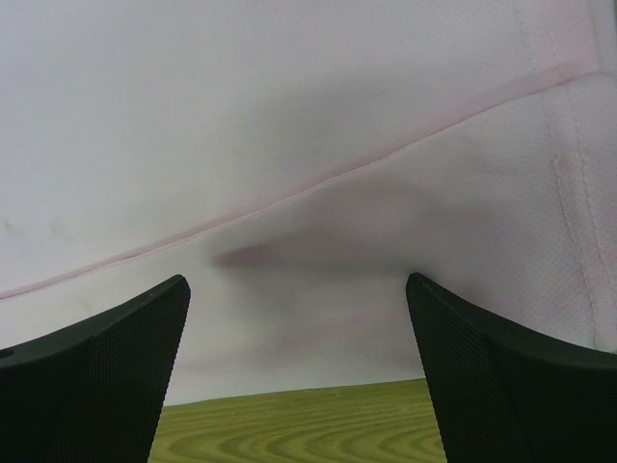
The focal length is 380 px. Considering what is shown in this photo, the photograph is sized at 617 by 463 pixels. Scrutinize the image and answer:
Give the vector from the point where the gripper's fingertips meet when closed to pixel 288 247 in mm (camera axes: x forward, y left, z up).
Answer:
(11, 3, 14)

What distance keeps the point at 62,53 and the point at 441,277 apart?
18.0cm

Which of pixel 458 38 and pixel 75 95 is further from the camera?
pixel 75 95

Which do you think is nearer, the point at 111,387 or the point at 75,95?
the point at 111,387

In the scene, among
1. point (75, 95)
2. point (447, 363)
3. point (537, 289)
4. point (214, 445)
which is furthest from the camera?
point (214, 445)

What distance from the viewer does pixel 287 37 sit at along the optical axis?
0.438ft

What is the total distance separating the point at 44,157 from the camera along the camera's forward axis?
0.572 ft

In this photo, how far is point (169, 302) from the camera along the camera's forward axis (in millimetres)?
129

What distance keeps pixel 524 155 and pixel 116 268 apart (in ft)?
0.60

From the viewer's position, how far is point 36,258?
0.20 meters

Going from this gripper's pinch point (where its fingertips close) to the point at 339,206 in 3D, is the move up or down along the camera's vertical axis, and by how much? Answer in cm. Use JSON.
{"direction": "up", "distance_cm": 3.0}

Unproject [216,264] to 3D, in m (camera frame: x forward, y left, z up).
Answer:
(0.171, 0.043, -0.014)

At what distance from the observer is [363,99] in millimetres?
134

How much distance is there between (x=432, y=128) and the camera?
132 millimetres

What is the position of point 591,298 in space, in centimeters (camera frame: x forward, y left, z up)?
(13.7, -10.3, -2.4)

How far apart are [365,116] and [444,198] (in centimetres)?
4.1

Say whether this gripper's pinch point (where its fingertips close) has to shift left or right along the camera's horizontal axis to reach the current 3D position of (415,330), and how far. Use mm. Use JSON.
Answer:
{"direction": "right", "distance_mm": 45}

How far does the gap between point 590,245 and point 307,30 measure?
125 mm

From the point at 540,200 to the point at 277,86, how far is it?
0.10m

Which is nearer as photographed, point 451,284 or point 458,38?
point 458,38

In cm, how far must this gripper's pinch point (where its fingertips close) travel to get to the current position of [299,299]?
2.0

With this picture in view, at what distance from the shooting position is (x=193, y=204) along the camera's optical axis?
0.16 metres

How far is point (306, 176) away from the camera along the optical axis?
0.15 metres

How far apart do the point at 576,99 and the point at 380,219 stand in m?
0.07

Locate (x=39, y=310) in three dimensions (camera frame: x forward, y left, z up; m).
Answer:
(0.208, 0.151, -0.043)

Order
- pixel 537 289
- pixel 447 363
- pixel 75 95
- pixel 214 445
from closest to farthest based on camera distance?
pixel 447 363 → pixel 537 289 → pixel 75 95 → pixel 214 445

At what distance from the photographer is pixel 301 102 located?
0.14m
